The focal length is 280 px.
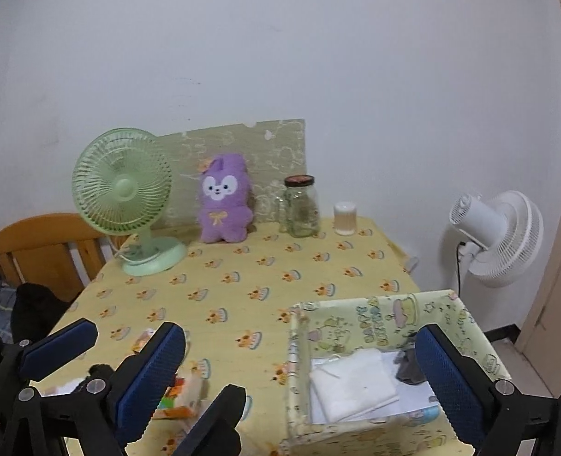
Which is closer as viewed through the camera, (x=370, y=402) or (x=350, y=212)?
(x=370, y=402)

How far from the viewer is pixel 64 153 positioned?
2.310 feet

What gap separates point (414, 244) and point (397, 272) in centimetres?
37.6

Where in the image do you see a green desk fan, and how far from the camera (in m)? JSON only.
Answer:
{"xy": [124, 186], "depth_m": 0.474}

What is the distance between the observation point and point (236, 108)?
690 millimetres

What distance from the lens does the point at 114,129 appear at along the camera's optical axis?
44.4cm

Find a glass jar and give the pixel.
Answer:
(300, 206)

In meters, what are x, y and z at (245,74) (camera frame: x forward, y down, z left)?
(0.654, -0.395, 0.095)

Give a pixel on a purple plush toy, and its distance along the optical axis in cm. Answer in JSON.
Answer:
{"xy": [224, 200], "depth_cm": 67.9}

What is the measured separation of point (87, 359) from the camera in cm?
34.9

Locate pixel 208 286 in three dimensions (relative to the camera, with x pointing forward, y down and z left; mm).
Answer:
(530, 112, 139)

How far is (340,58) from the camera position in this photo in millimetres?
633

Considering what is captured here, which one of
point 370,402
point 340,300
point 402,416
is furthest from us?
point 340,300

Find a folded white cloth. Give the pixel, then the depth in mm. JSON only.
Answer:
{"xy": [352, 383], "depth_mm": 262}

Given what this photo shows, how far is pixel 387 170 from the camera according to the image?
0.745 m

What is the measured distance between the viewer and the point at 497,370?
0.581 ft

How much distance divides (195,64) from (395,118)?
0.553m

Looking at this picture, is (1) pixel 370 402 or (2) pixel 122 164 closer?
(1) pixel 370 402

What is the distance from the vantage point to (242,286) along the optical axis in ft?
1.712

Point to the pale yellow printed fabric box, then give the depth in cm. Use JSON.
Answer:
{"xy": [477, 331], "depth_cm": 22.2}

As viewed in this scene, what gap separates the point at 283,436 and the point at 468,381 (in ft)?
0.842

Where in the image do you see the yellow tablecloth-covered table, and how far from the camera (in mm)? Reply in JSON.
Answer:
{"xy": [255, 279], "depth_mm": 540}

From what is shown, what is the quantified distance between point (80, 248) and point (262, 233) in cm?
65.3
